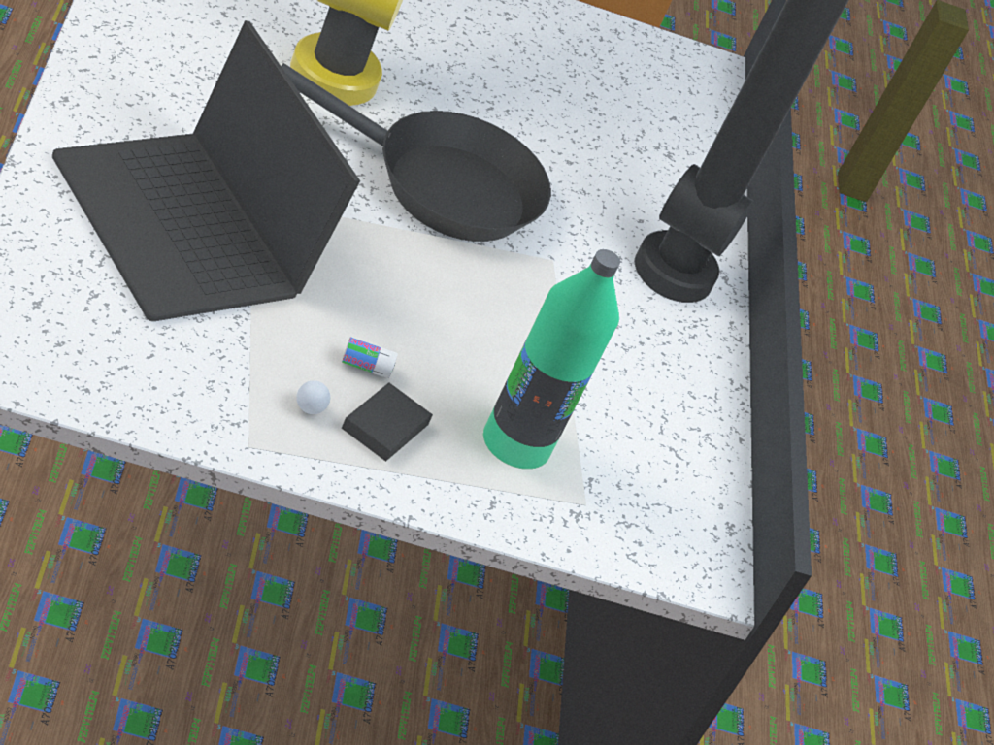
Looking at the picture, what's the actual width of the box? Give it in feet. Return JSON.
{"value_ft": 0.2}
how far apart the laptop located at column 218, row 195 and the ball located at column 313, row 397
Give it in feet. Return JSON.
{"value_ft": 1.2}
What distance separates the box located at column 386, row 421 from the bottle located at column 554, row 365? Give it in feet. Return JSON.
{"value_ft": 0.7}
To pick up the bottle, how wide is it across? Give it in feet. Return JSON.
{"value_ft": 0.3}
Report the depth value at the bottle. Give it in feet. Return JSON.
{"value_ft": 7.8}
